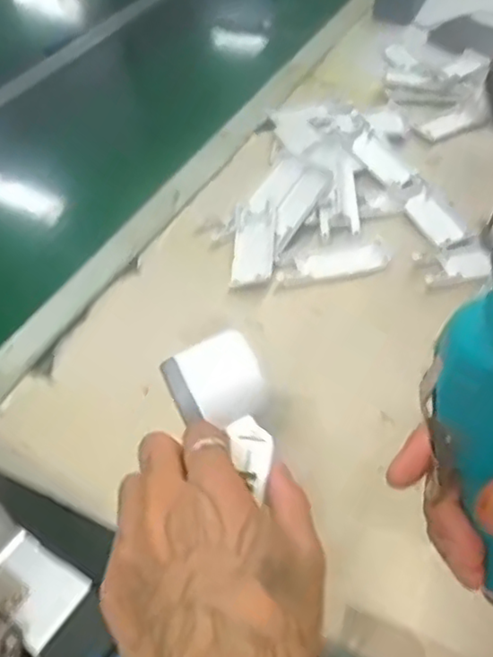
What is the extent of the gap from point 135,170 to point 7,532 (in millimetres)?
1696

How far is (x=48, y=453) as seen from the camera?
0.482 m

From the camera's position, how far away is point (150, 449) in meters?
0.327

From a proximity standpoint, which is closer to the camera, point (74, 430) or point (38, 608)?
point (38, 608)

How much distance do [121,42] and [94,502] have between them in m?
1.512

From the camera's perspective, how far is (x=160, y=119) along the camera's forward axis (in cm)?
178.8

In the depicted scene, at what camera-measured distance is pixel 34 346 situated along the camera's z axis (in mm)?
554

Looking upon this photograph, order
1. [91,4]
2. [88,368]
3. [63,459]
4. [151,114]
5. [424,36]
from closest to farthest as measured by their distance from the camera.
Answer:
[63,459] < [88,368] < [424,36] < [91,4] < [151,114]

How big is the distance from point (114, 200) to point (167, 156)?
9.81 inches

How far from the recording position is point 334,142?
668 millimetres

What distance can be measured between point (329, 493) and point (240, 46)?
133.6 cm

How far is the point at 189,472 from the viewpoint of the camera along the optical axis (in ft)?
0.976

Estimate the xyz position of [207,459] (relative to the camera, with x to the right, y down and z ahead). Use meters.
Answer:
(-0.018, 0.060, 0.301)

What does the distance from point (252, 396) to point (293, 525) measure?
0.084 metres

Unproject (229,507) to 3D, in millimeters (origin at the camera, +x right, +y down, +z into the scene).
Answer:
(-8, 78, 283)

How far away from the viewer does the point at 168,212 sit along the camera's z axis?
2.231 ft

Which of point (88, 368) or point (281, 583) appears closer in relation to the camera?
point (281, 583)

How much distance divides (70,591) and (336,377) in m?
0.260

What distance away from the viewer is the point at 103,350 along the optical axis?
1.812 feet

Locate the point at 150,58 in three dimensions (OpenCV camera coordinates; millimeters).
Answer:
(-256, -716, 1680)

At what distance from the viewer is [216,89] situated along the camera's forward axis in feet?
5.503

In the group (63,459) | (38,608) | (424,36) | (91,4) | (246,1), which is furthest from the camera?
(91,4)
